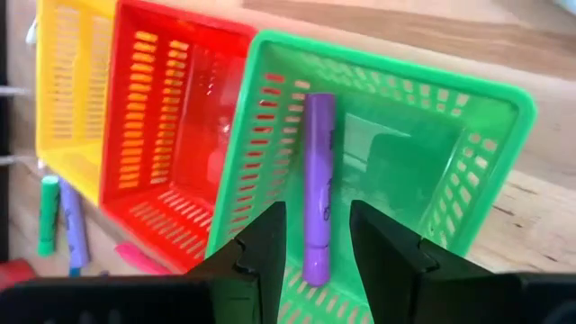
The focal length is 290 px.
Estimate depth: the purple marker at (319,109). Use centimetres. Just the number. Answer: 16.5
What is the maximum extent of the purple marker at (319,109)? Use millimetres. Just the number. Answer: 118
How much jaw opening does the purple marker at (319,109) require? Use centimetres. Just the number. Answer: 1.5
